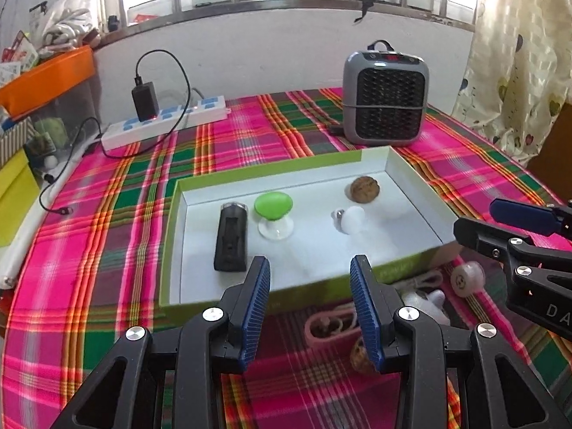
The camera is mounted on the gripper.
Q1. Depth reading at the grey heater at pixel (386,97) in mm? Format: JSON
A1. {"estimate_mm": 314}

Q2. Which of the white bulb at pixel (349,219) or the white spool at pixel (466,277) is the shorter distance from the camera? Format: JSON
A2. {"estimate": "white spool"}

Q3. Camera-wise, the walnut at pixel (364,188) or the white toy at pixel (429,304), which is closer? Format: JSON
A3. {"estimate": "white toy"}

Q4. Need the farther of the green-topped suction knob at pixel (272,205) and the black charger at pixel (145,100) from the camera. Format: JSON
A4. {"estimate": "black charger"}

